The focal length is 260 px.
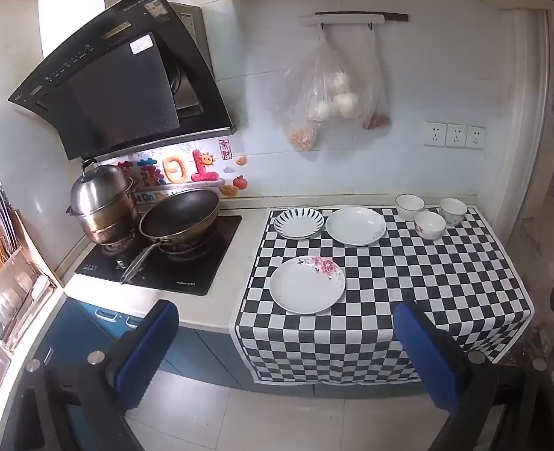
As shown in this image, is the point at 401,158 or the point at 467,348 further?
the point at 401,158

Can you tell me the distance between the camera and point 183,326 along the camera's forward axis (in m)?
0.581

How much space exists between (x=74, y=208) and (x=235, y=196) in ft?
1.899

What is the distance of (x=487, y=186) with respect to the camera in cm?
68.3

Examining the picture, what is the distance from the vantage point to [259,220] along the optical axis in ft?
2.836

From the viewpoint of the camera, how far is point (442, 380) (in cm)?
6.7

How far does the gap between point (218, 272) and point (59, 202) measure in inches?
26.94

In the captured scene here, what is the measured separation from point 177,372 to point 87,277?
534mm

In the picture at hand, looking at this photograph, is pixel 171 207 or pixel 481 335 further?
pixel 171 207

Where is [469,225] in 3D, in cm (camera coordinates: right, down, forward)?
(61.0, 0.2, 67.1)

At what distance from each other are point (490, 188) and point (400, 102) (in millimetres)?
446

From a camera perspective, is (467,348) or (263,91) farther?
(263,91)

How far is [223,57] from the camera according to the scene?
617 millimetres

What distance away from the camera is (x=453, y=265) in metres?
0.562

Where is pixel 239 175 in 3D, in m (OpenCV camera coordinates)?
(-0.126, -0.169, 0.870)

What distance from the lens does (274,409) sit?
34.02 inches

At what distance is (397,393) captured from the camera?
0.741 metres
